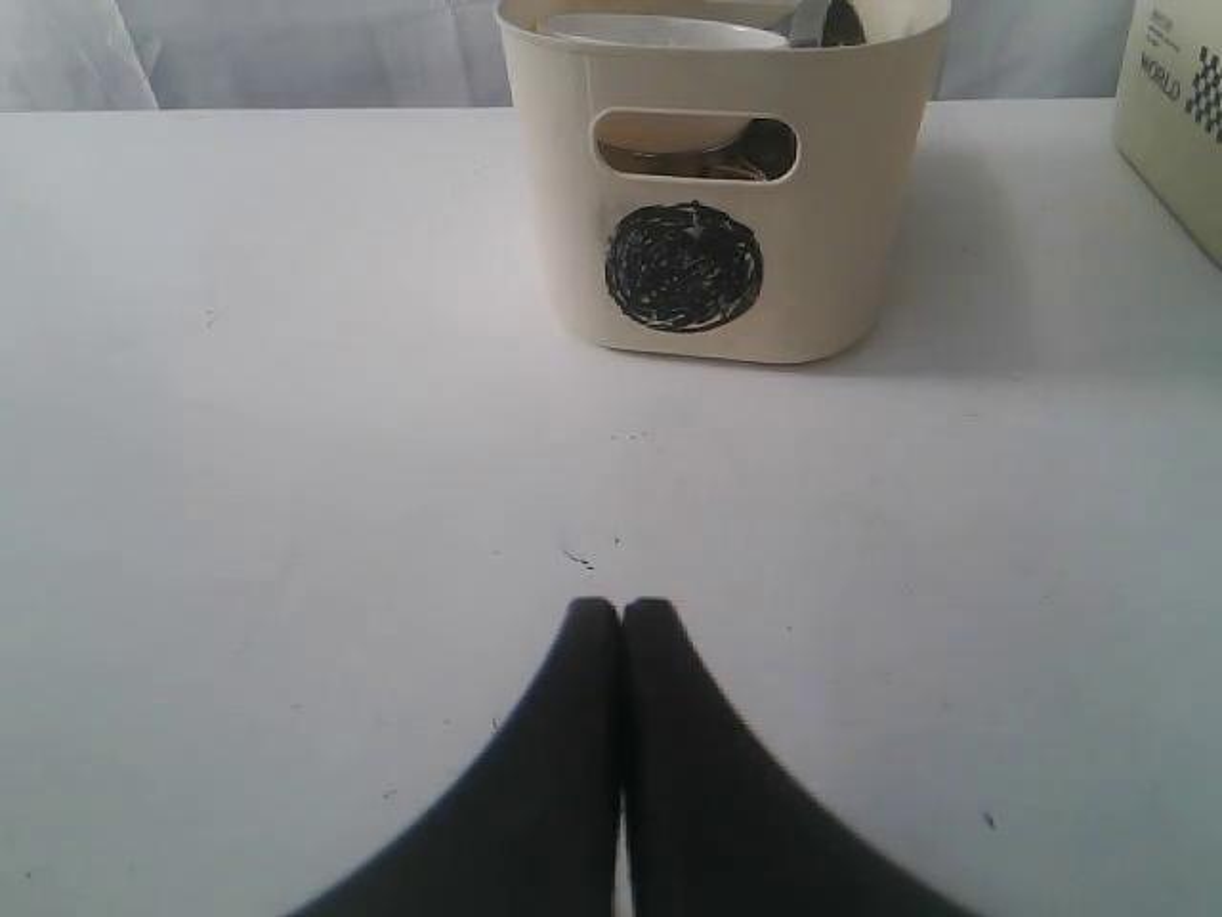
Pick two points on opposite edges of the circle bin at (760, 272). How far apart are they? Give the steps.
Real span ≈ 15.1 cm
Opposite edges: (529, 181), (905, 181)
Span in the image = 905 - 529 = 376 px
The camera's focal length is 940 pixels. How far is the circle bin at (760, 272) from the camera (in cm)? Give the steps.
Depth = focal length * real span / span in the image = 940 * 15.1 / 376 = 37.8 cm
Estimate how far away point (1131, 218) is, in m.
0.518
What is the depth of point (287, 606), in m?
0.324
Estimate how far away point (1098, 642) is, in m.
0.298
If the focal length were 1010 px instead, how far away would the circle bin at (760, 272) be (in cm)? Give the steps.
Depth = focal length * real span / span in the image = 1010 * 15.1 / 376 = 40.6 cm
